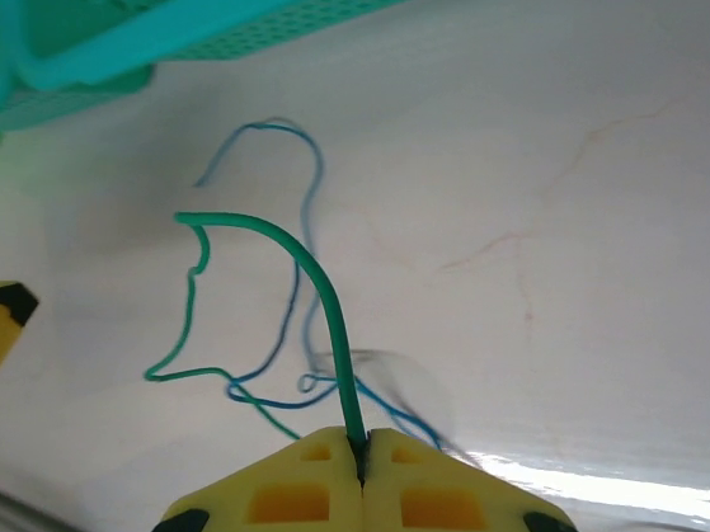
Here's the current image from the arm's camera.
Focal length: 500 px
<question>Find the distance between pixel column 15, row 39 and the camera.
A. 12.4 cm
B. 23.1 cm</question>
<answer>B.</answer>
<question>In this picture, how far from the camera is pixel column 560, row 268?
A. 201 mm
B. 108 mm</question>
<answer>A.</answer>
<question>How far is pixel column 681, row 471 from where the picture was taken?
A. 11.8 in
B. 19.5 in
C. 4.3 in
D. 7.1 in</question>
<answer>D.</answer>
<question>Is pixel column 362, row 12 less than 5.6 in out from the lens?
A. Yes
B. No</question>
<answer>B.</answer>
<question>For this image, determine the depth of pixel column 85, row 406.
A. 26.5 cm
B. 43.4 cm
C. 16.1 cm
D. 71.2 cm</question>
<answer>B.</answer>
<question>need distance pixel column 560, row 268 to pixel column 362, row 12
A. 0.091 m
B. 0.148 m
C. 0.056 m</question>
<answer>B.</answer>
